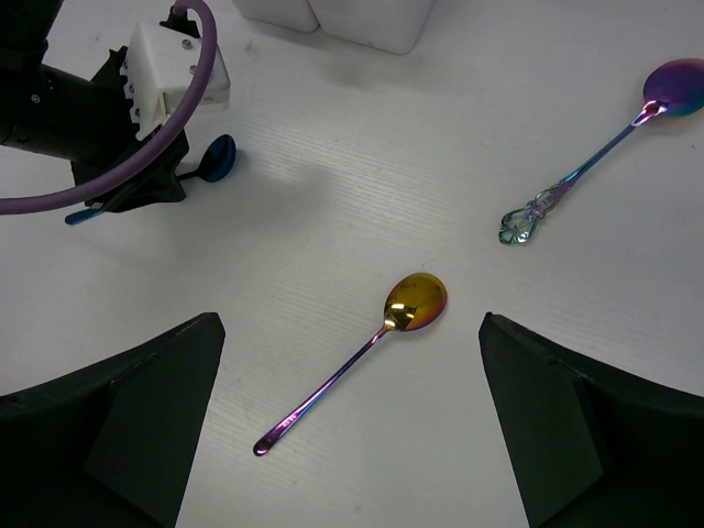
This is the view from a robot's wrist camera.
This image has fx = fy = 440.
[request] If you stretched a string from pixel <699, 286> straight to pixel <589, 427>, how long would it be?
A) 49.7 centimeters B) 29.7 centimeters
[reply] B
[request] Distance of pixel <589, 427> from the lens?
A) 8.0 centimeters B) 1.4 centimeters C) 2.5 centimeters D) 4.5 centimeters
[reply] A
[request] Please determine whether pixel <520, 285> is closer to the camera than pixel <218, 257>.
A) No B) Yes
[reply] B
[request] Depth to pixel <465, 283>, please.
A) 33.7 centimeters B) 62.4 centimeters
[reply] A
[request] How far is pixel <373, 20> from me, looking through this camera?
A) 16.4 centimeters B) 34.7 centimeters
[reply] B
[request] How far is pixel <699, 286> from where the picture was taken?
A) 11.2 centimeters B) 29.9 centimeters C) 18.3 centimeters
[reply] B
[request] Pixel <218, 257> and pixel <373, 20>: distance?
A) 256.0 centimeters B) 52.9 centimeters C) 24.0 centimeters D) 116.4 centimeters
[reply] C
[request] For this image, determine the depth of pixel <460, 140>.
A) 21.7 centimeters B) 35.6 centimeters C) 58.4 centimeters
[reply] B
